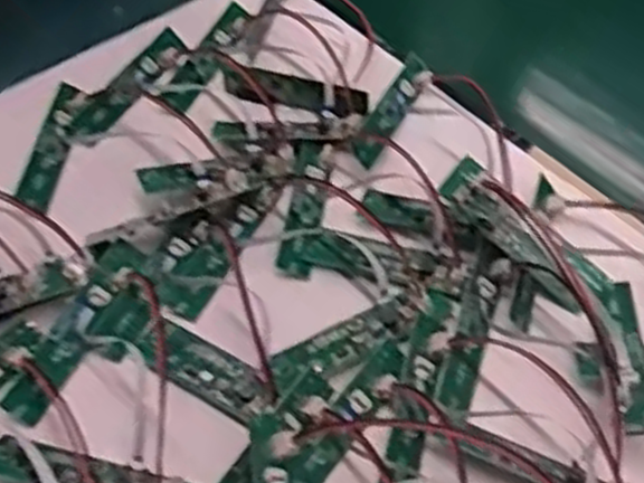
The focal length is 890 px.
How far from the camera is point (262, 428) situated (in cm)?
32.5

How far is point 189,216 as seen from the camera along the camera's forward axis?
413 mm

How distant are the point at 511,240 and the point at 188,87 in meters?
0.20

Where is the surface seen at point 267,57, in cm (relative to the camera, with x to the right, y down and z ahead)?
(-2.9, -10.1, 49.0)

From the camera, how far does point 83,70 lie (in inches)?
19.44

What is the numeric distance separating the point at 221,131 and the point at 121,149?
0.164 ft

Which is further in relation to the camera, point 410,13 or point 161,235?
point 410,13

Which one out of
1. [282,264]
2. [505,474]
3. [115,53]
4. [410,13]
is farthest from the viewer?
[410,13]

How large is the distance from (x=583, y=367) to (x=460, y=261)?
0.07 metres

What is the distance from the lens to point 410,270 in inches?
15.58

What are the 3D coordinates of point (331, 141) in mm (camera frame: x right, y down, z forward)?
(5, -50, 444)

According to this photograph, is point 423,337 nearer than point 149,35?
Yes

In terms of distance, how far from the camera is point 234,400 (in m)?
0.36

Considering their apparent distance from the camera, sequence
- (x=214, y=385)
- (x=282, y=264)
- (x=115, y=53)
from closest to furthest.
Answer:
(x=214, y=385), (x=282, y=264), (x=115, y=53)

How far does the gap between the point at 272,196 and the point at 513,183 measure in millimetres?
114

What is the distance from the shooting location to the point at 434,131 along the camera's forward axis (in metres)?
0.47

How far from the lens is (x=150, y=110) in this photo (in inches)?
18.92

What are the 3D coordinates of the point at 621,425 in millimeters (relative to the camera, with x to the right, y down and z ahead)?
(109, 67, 317)

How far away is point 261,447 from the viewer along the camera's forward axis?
320mm

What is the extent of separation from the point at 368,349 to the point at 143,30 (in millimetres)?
249

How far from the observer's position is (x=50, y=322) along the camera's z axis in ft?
1.26

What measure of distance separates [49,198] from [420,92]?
7.69 inches
